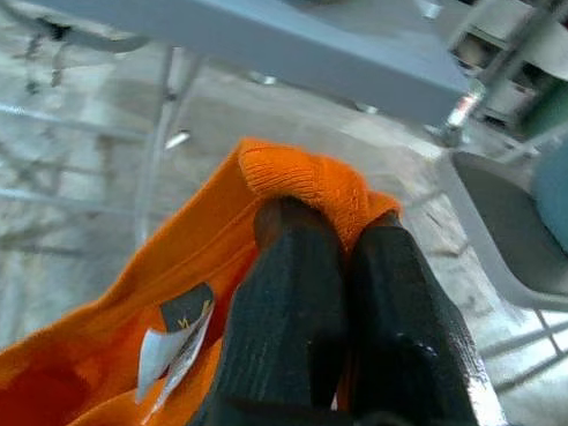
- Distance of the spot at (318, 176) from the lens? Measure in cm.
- 8.3 centimetres
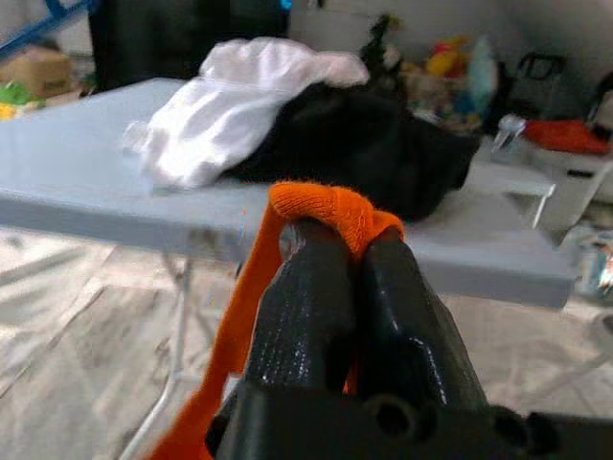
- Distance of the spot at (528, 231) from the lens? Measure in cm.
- 45.2 centimetres
